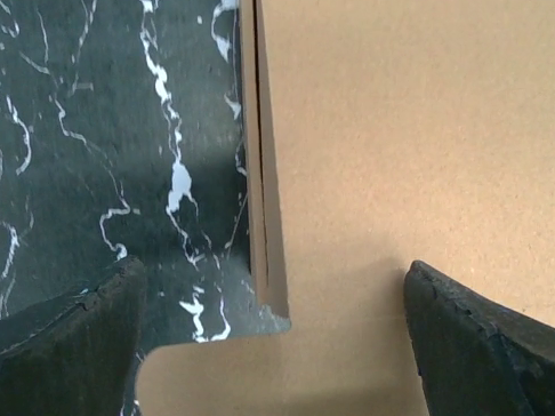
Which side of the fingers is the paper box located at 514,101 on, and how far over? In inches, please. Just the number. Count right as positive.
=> +3.8
